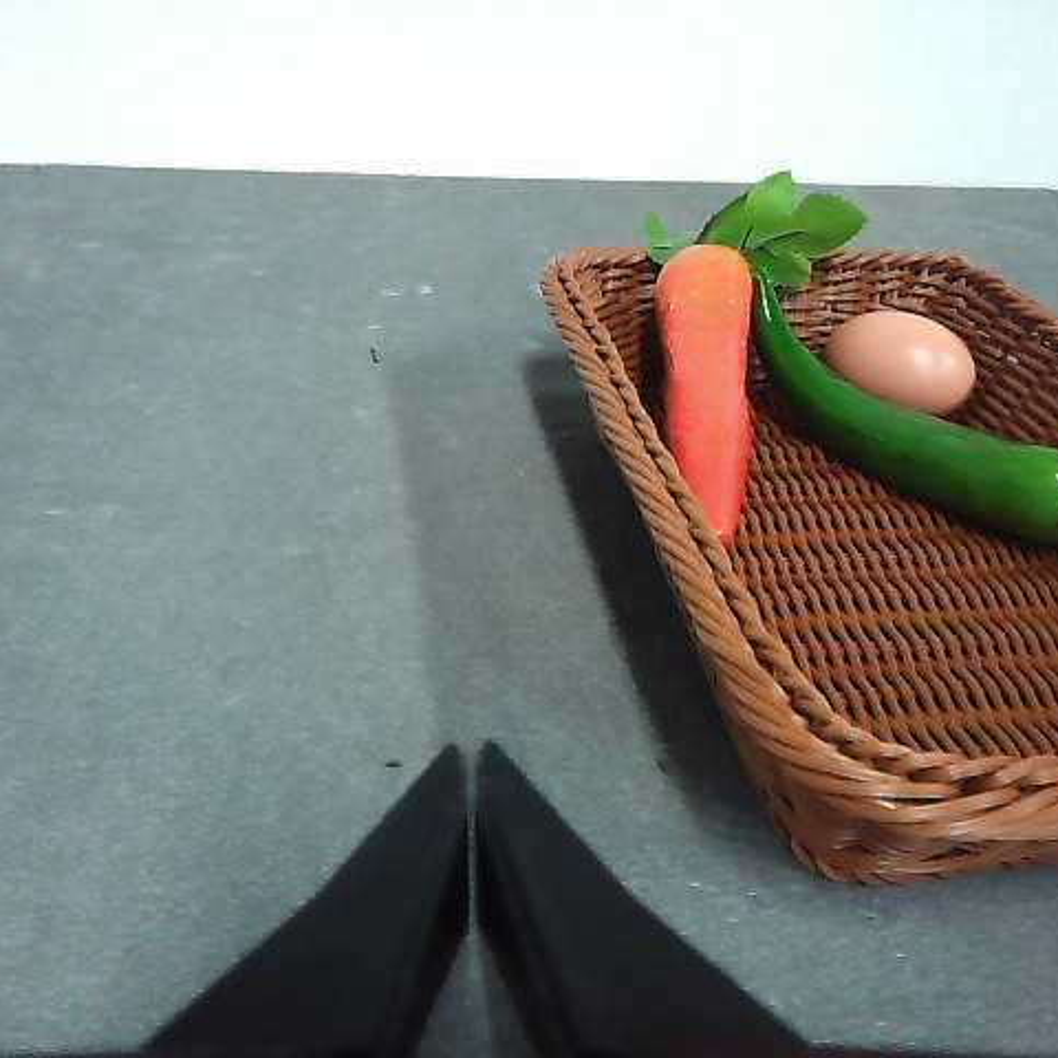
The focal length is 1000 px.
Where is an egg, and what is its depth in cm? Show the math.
Location: (893, 353)
Endpoints: (835, 329), (972, 384)
Size in the image = √((972 - 835)² + (384 - 329)²) = 148 px
Physical size ≈ 5.7 cm
Depth = focal length × physical size / size in the image = 1000 × 5.7 / 148 = 38.5 cm
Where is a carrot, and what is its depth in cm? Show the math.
Location: (704, 285)
Endpoints: (665, 392), (746, 393)
Size in the image = √((746 - 665)² + (393 - 392)²) = 81 px
Physical size ≈ 2.9 cm
Depth = focal length × physical size / size in the image = 1000 × 2.9 / 81 = 35.8 cm
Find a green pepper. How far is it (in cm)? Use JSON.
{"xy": [1041, 494], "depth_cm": 32.5}
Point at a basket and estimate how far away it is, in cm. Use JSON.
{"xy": [937, 684], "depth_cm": 29.1}
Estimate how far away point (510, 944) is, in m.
0.092
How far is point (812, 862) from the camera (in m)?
0.245
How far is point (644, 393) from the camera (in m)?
0.412
